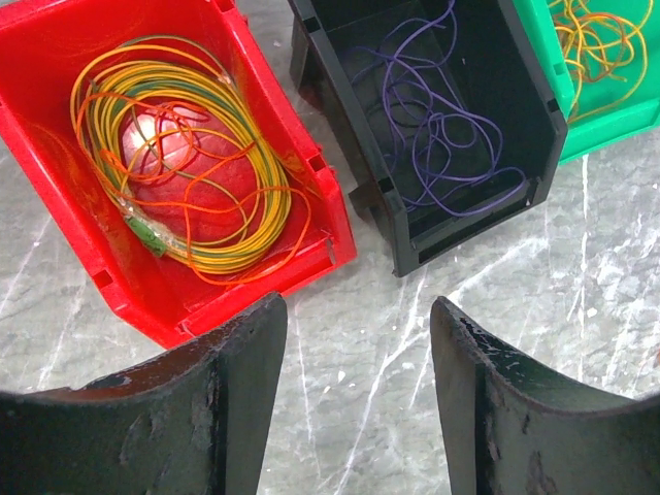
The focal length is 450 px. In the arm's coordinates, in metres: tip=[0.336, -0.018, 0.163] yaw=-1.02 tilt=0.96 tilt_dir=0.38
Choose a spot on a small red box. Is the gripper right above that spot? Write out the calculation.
Small red box: at (20, 48)
Where the gripper would land: (308, 287)
Offset right in the image ≈ -0.143 m
Offset up in the image ≈ 0.111 m
Image right, in the arm's axes = (cos(yaw), sin(yaw)) = (cos(-1.02), sin(-1.02)) = (0.523, -0.852)
Image up, in the arm's axes = (-sin(yaw), cos(yaw)) = (0.852, 0.523)
Move = offset right × image right + offset up × image up = -0.143 × (0.523, -0.852) + 0.111 × (0.852, 0.523) = (0.020, 0.180) m
Target = tip + move = (0.336, -0.018) + (0.020, 0.180) = (0.356, 0.162) m
Length of the move = √(0.020² + 0.180²) = 0.181 m
Lined up (within 0.02 m)? 0.181 ≥ 0.02, so no
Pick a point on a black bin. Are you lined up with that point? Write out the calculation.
Black bin: at (493, 83)
Where the gripper would land: (308, 287)
Offset right in the image ≈ 0.110 m
Offset up in the image ≈ 0.133 m
Image right, in the arm's axes = (cos(yaw), sin(yaw)) = (cos(-1.02), sin(-1.02)) = (0.523, -0.852)
Image up, in the arm's axes = (-sin(yaw), cos(yaw)) = (0.852, 0.523)
Move = offset right × image right + offset up × image up = 0.110 × (0.523, -0.852) + 0.133 × (0.852, 0.523) = (0.171, -0.024) m
Target = tip + move = (0.336, -0.018) + (0.171, -0.024) = (0.507, -0.042) m
Length of the move = √(0.171² + (-0.024)²) = 0.173 m
Lined up (within 0.02 m)? 0.173 ≥ 0.02, so no
